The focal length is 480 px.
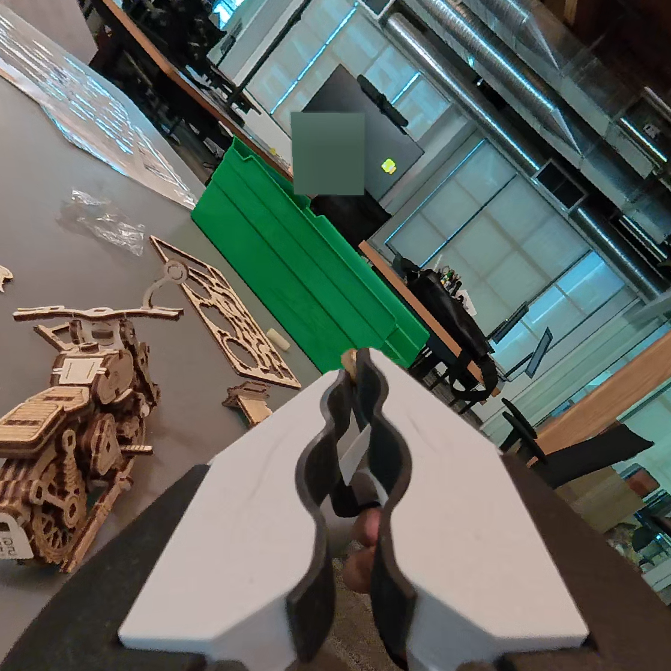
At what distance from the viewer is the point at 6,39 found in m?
0.581

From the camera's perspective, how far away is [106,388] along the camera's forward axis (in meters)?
0.182

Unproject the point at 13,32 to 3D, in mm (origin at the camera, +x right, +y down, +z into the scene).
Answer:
(-362, -329, 635)

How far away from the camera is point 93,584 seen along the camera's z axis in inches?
2.67

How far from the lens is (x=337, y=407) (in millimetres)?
118

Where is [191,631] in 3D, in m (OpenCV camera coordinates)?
(-0.020, 0.040, 0.060)

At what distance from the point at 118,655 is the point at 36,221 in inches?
13.18

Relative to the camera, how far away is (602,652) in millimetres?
55

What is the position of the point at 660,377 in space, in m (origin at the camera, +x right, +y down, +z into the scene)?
(1.714, 0.240, 2.467)

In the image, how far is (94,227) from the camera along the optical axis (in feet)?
1.267

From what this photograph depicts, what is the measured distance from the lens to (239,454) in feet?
0.314

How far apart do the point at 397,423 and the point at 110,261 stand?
31.9 cm

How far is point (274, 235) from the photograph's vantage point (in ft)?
1.844

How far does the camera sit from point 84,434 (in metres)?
0.165

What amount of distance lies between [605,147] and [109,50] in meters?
4.512
